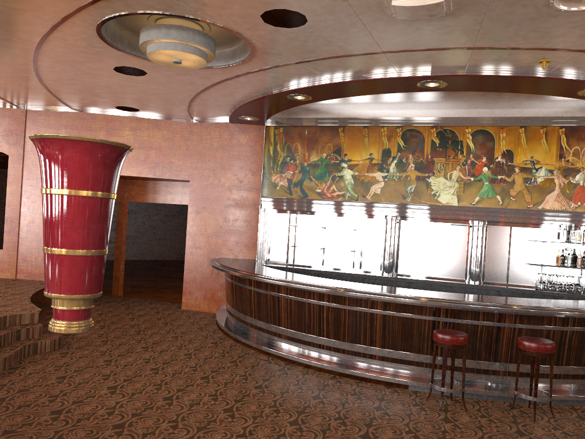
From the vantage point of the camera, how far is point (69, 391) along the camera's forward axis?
4879 millimetres

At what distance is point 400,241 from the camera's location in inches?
349

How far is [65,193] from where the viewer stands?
1906 mm

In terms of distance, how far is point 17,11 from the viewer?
483 centimetres

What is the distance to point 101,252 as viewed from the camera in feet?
6.60

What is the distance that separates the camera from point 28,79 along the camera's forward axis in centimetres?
737

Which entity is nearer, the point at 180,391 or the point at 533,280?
the point at 180,391

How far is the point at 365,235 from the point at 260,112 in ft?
9.29

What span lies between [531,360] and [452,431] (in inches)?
52.4

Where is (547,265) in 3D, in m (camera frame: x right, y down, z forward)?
(4.01, 0.61, 7.97)

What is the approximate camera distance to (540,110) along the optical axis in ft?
26.1

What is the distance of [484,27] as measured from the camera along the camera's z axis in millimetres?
4509

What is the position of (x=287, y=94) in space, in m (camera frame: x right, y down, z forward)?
(-0.08, -1.83, 7.01)

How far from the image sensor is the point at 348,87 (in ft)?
21.3

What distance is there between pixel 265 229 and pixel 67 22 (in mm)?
5365

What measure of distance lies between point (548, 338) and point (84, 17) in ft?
19.1

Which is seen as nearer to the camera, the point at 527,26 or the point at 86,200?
the point at 86,200

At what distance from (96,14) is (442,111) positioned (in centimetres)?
567

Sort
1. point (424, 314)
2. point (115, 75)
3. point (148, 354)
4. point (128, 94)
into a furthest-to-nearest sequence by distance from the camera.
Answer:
1. point (128, 94)
2. point (115, 75)
3. point (148, 354)
4. point (424, 314)

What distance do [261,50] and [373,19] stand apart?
57.1 inches

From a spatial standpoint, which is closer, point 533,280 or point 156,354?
point 156,354

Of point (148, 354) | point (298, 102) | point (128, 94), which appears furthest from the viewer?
point (128, 94)

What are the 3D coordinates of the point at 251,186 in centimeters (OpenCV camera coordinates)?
(-77, -74, 942)
